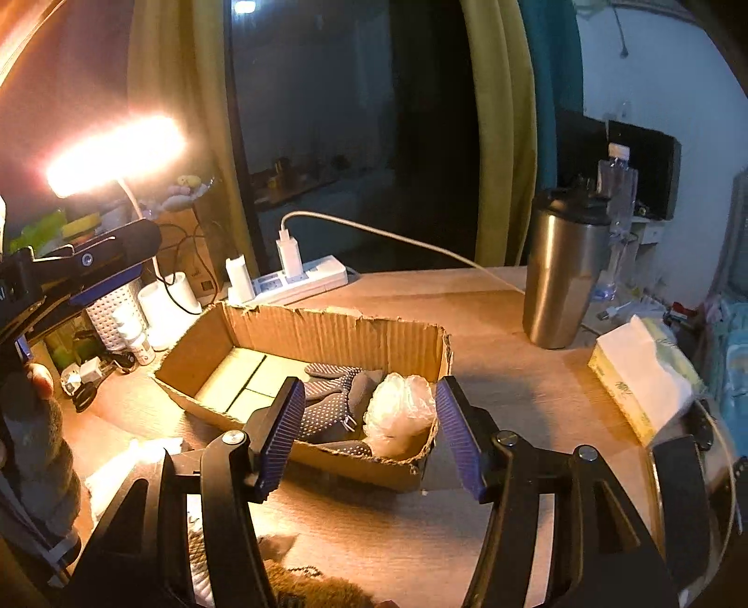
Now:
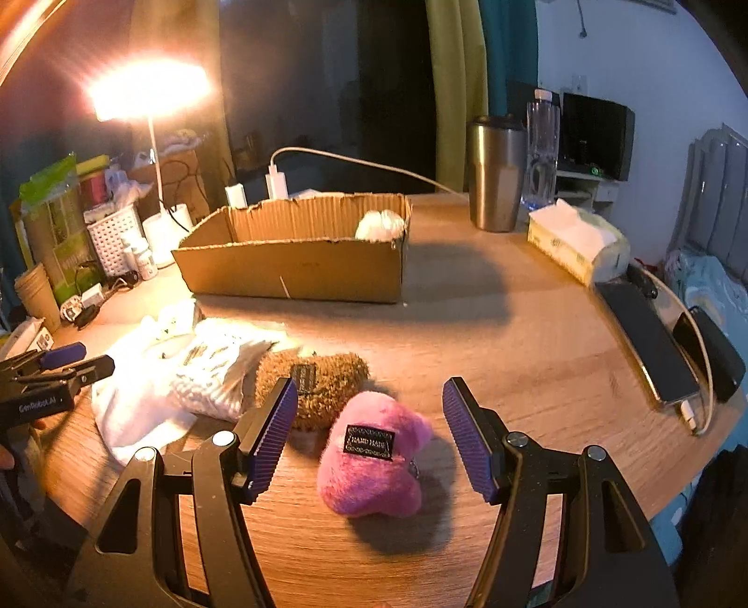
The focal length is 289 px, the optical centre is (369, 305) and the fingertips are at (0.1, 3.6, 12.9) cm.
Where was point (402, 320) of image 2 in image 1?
[416, 520]
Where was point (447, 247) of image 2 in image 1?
[490, 378]
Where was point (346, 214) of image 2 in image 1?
[363, 339]
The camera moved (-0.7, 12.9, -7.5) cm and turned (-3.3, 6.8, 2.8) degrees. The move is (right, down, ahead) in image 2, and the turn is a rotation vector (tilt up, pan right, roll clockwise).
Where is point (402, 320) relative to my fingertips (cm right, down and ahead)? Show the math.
Same point in image 1: (416, 520)
Lens distortion: too large to triangulate
Depth by eye ≈ 24.9 cm
Right of the camera = (x − centre x) × depth / focal length = (402 − 369) × 24.9 / 289 = 2.8 cm
Down from the camera = (y − centre y) × depth / focal length = (320 − 305) × 24.9 / 289 = 1.3 cm
From the fingertips = (right, down, depth) − fingertips = (2.8, 1.3, 24.9) − (0.1, 3.6, 12.9) = (2.7, -2.3, 12.0) cm
Would the fingertips close on that exact spot? no
